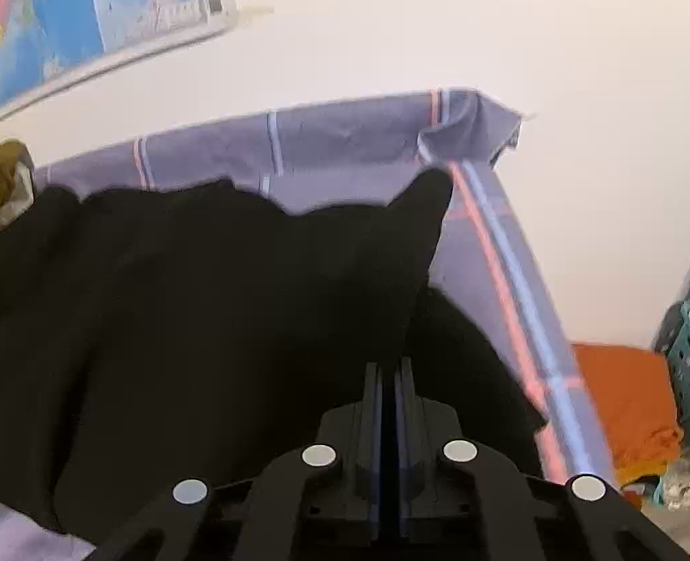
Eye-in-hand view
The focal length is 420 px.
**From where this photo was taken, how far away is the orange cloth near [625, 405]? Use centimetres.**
Looks like 53.9 cm.

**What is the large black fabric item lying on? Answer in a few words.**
A purplish plaid sheet

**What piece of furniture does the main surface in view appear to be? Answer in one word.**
Bed

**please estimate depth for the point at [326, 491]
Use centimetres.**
Somewhere near 7.3 cm.

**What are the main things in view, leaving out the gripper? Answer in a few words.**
Black garment, striped plaid sheet, orange cloth, wall poster

